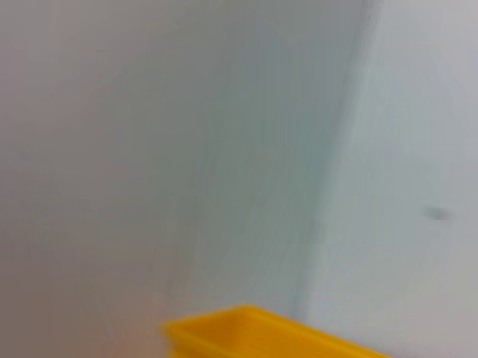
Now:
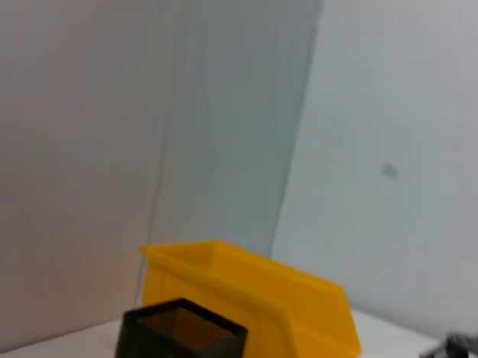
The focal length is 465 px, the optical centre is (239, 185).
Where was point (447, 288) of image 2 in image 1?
out of view
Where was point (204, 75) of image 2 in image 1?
[231, 121]
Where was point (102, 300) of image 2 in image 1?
out of view
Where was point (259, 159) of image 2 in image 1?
[290, 204]
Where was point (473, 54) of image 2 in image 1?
out of view
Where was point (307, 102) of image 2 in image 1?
[337, 140]
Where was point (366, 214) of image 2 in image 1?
[411, 261]
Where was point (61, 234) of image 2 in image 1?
[77, 313]
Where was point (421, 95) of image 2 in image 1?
[464, 128]
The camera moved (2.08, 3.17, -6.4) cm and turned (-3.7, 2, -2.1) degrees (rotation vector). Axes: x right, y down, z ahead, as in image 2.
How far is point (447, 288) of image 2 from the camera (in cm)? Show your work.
Same point in image 1: out of view, so can't triangulate
Estimated depth ≈ 83.6 cm
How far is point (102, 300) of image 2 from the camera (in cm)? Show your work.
Same point in image 1: out of view, so can't triangulate
Estimated depth ≈ 57.2 cm
